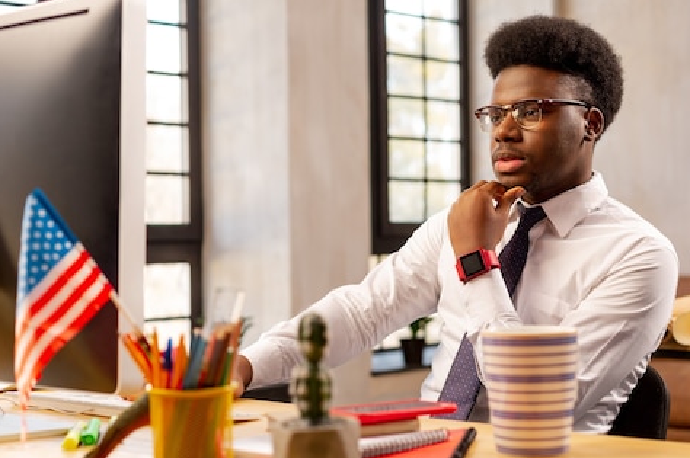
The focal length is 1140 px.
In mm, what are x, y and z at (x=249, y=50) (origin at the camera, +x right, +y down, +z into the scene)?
(-386, -724, 4619)

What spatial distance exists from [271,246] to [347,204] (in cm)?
41

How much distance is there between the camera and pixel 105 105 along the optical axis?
1.25 meters

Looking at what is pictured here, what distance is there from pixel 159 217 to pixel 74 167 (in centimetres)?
344

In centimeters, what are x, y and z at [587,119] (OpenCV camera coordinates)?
(47, -21, 220)

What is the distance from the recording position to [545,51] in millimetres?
2139

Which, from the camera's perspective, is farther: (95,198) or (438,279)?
(438,279)

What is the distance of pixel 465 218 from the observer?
1.99 m

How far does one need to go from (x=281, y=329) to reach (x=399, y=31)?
3.82 m

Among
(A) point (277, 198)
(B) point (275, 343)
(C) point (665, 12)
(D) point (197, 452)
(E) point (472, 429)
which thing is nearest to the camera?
(D) point (197, 452)

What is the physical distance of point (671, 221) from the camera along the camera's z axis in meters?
5.75

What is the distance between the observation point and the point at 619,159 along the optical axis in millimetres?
5946

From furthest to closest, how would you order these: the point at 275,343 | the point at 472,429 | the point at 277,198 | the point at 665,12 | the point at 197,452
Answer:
the point at 665,12
the point at 277,198
the point at 275,343
the point at 472,429
the point at 197,452

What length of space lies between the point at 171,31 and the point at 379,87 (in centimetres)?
115

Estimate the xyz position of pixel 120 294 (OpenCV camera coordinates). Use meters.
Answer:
(-0.24, 0.07, 1.24)

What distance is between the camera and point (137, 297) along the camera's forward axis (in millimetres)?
1256

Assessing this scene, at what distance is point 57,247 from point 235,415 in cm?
42

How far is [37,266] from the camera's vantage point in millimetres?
1206

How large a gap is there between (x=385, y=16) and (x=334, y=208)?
4.08ft

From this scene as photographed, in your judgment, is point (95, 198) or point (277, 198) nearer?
point (95, 198)

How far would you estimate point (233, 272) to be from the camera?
15.4 feet

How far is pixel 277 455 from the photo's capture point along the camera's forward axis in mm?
1007

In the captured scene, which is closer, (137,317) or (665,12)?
(137,317)
